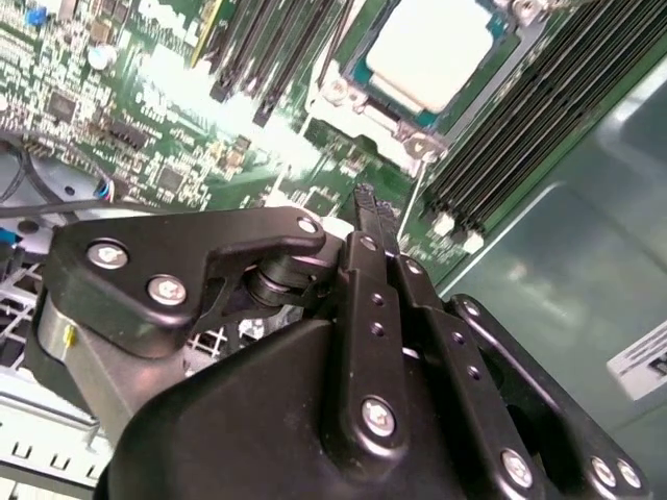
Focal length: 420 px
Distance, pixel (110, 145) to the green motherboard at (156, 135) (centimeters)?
2.5
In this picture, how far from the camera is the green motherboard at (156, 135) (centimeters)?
20.4
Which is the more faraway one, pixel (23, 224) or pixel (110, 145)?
pixel (23, 224)
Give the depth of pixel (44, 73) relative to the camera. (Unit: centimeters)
18.8
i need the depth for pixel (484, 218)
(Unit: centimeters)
22.2
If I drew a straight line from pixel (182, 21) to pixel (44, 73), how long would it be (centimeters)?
7.1
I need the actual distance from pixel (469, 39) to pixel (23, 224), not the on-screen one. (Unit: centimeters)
26.4
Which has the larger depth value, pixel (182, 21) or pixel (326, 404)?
pixel (182, 21)
